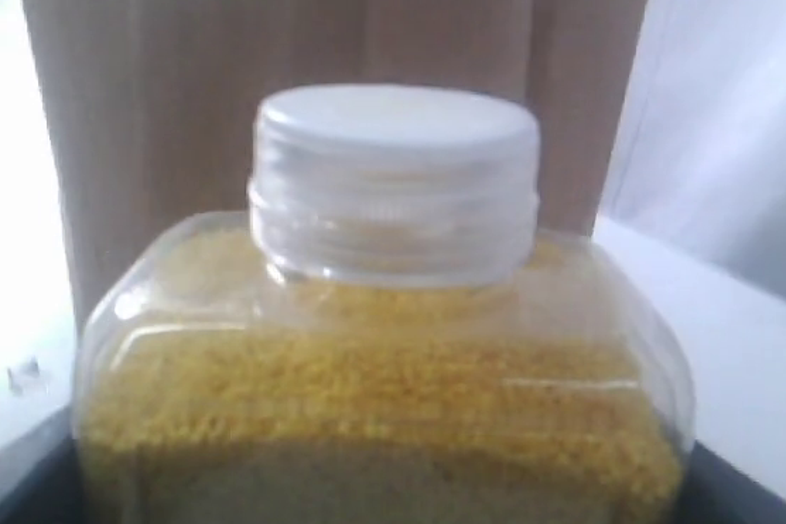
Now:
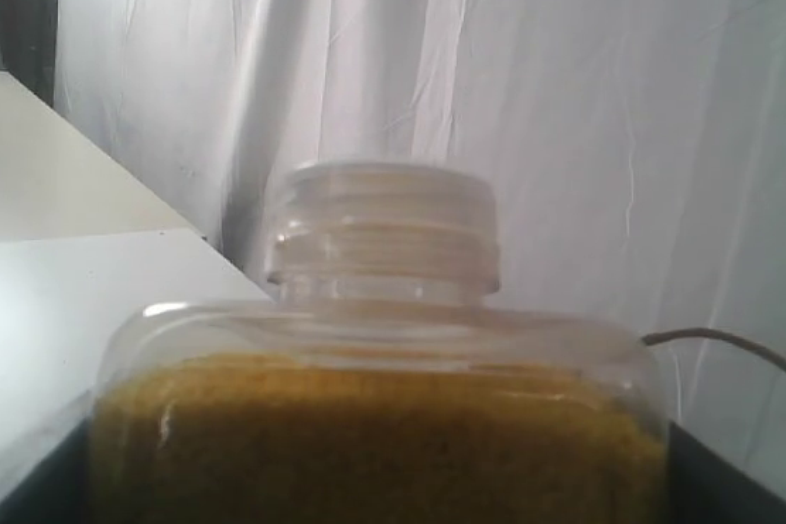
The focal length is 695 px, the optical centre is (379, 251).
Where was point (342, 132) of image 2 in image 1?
out of view
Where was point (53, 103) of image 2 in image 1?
out of view
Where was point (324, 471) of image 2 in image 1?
moved
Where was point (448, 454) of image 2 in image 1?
moved
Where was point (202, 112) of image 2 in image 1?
out of view
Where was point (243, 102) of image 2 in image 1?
out of view
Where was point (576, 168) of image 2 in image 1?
out of view
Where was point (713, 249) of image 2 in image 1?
out of view
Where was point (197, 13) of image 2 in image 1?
out of view
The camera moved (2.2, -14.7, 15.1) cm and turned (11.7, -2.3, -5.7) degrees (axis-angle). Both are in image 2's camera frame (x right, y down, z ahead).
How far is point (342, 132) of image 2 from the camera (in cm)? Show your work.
Match in image 1: out of view, so can't triangulate
Depth: about 92.1 cm
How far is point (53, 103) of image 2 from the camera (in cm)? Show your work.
Match in image 1: out of view, so can't triangulate
Depth: about 227.0 cm
